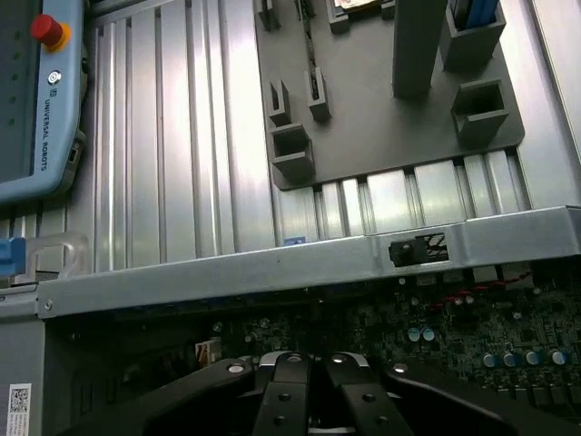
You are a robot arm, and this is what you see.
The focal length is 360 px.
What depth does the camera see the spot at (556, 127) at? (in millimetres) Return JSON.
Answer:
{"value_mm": 281}
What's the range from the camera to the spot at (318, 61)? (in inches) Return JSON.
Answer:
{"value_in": 13.5}
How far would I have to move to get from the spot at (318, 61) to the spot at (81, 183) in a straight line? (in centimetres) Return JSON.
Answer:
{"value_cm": 28.6}
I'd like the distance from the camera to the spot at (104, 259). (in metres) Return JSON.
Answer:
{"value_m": 0.364}
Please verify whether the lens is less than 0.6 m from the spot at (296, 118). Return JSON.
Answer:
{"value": true}
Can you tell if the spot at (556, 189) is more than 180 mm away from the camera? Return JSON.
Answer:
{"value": true}
